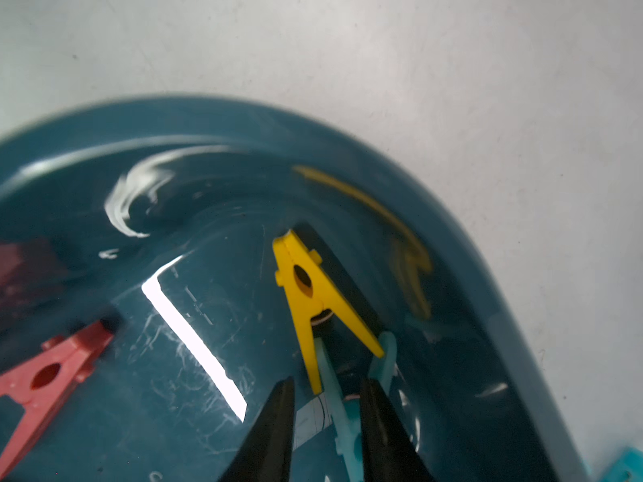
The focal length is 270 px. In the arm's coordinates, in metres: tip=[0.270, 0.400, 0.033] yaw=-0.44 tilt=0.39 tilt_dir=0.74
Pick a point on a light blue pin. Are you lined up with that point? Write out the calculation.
Light blue pin: pixel (344, 422)
Spot straight below the gripper: (329, 381)
Gap right in the picture ≈ 0.006 m
Gap up in the picture ≈ -0.015 m
Picture right, in the arm's axes = (cos(yaw), sin(yaw)) = (cos(-0.44), sin(-0.44)) = (0.905, -0.426)
Picture up, in the arm's axes = (-sin(yaw), cos(yaw)) = (0.426, 0.905)
Move = gap right * picture right + gap up * picture up = 0.006 * (0.905, -0.426) + (-0.015) * (0.426, 0.905) = (-0.001, -0.016) m
New position = tip + move = (0.270, 0.400) + (-0.001, -0.016) = (0.269, 0.384) m
Distance to move = sqrt((-0.001)^2 + (-0.016)^2) = 0.016 m
Lined up (within 0.02 m)? 0.016 < 0.02, so yes
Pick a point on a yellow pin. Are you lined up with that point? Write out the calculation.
Yellow pin: pixel (311, 298)
Spot straight below the gripper: (329, 381)
Gap right in the picture ≈ -0.006 m
Gap up in the picture ≈ 0.030 m
Picture right, in the arm's axes = (cos(yaw), sin(yaw)) = (cos(-0.44), sin(-0.44)) = (0.905, -0.426)
Picture up, in the arm's axes = (-sin(yaw), cos(yaw)) = (0.426, 0.905)
Move = gap right * picture right + gap up * picture up = -0.006 * (0.905, -0.426) + 0.030 * (0.426, 0.905) = (0.007, 0.030) m
New position = tip + move = (0.270, 0.400) + (0.007, 0.030) = (0.277, 0.430) m
Distance to move = sqrt(0.007^2 + 0.030^2) = 0.031 m
Lined up (within 0.02 m)? 0.031 >= 0.02, so no
